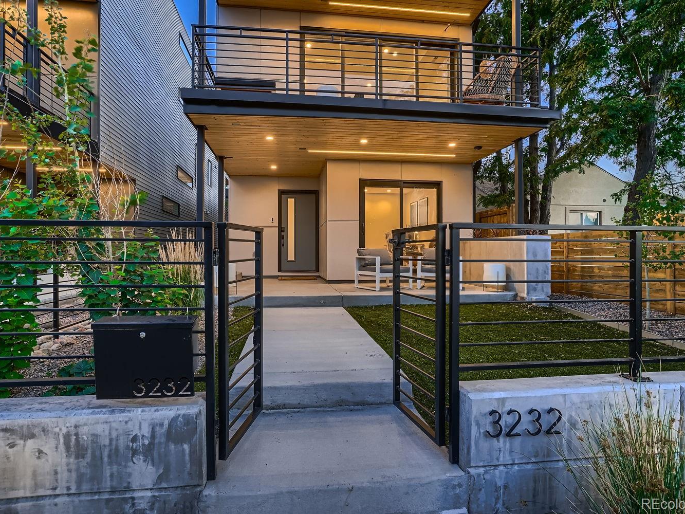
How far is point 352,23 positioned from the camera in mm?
7428

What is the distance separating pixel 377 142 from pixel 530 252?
3.23m

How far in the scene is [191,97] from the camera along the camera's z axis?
5032 mm

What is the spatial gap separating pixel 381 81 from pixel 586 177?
35.2 ft

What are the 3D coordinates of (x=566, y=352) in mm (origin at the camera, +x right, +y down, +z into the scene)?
(2060, 883, 3372)

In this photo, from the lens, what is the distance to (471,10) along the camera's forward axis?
23.9 feet

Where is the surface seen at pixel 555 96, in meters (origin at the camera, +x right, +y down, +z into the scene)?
(5.80, -4.38, 9.95)

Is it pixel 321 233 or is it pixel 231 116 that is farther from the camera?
pixel 321 233

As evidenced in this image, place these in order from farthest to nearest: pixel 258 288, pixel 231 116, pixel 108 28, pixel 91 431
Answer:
pixel 108 28 > pixel 231 116 > pixel 258 288 > pixel 91 431

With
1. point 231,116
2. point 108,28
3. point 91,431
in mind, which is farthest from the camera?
point 108,28

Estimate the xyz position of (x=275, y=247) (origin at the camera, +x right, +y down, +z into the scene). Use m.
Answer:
(-1.67, -0.24, 8.82)

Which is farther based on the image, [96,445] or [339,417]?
[339,417]

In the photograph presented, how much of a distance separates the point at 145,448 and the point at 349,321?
2.90 metres

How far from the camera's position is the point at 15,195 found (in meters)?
2.06

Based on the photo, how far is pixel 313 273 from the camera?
8874 mm

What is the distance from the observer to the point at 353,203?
748 cm

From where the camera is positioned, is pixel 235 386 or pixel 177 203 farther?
pixel 177 203

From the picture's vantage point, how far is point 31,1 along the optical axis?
502 centimetres

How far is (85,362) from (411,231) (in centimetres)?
225

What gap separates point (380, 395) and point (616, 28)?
10.7 m

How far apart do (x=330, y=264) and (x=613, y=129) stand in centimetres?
675

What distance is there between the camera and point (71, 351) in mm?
3150

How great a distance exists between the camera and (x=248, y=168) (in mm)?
8131
